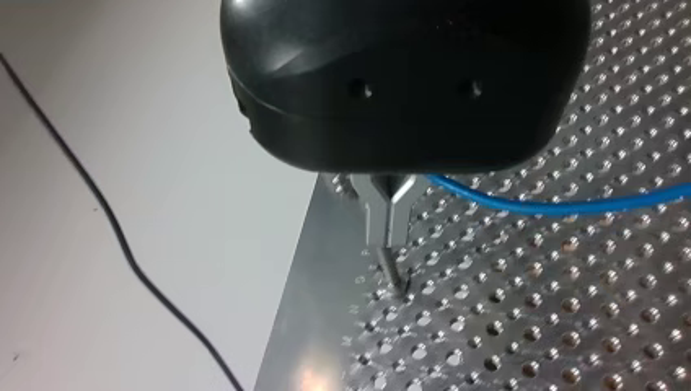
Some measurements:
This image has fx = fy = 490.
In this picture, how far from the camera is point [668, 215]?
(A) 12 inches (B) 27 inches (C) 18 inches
(A)
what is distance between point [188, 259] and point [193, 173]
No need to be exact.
3 inches
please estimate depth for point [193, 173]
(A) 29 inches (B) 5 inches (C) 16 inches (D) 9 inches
(C)
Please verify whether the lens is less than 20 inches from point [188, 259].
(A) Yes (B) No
(A)
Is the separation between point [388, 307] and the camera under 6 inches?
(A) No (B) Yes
(A)
